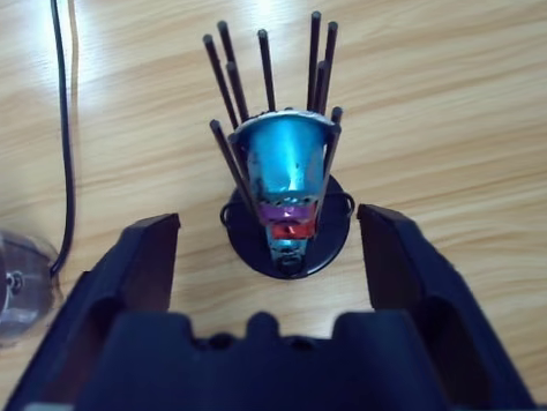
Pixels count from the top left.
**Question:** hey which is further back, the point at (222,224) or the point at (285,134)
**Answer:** point at (222,224)

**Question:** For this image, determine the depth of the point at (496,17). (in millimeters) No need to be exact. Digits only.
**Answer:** 364

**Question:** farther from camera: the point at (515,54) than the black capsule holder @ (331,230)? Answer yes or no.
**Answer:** yes

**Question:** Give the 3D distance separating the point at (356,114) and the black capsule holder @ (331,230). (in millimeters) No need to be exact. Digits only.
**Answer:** 120

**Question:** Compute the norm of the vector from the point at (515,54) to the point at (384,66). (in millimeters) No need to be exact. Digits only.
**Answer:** 126

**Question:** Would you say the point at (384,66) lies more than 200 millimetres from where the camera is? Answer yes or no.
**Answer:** yes

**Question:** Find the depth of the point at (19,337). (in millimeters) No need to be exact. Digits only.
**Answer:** 272

